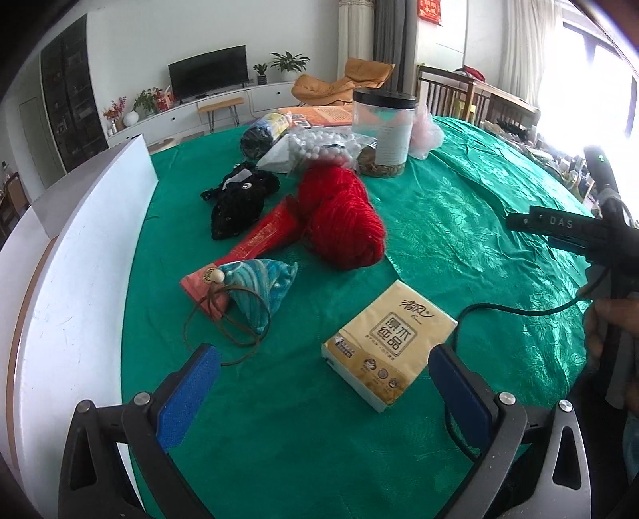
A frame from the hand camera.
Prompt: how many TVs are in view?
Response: Just one

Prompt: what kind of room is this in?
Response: It looks like a living room with a TV and a low white cabinet.

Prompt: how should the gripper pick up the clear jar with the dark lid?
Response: Grip its sides, keep it upright

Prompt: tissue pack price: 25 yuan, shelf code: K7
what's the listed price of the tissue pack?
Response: The tissue pack is listed at 25 yuan.

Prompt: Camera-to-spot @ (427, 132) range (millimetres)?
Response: It's roughly 313 millimetres from the lens.

